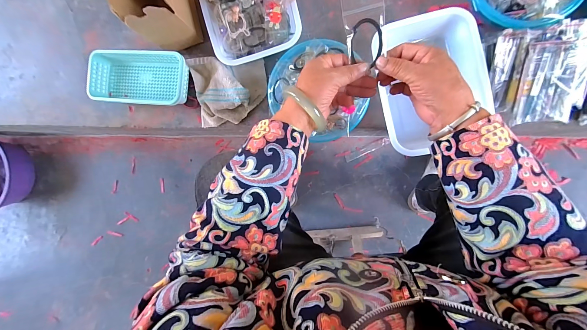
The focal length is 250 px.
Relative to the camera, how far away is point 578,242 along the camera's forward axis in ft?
0.803

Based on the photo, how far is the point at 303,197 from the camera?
2.700 feet

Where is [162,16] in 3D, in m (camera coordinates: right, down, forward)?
(-0.274, -0.311, 0.525)

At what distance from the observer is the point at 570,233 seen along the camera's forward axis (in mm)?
246

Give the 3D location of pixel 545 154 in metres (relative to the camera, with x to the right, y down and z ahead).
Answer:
(0.752, -0.030, 0.749)

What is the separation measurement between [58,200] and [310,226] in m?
0.920

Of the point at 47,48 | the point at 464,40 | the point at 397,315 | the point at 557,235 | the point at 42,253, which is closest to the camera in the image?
the point at 397,315

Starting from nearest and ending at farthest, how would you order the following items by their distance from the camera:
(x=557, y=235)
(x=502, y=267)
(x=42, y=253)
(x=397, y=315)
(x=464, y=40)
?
(x=397, y=315)
(x=557, y=235)
(x=502, y=267)
(x=464, y=40)
(x=42, y=253)

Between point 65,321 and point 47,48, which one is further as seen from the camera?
point 65,321

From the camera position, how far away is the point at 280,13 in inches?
22.03

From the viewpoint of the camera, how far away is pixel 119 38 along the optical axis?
2.298 feet

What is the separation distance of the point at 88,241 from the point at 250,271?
3.177ft

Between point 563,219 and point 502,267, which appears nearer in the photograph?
point 563,219

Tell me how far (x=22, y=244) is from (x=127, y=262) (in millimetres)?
444

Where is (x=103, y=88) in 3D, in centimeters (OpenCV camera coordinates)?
(-51.7, -20.7, 68.2)

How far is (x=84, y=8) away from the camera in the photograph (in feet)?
2.306

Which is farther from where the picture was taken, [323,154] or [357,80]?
[323,154]

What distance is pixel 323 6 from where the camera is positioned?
0.626 meters

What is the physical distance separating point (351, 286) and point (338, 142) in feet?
1.956

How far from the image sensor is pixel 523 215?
0.258 meters

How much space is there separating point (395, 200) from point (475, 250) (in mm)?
516

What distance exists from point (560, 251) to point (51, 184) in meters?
1.336

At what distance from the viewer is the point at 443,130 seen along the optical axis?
11.43 inches
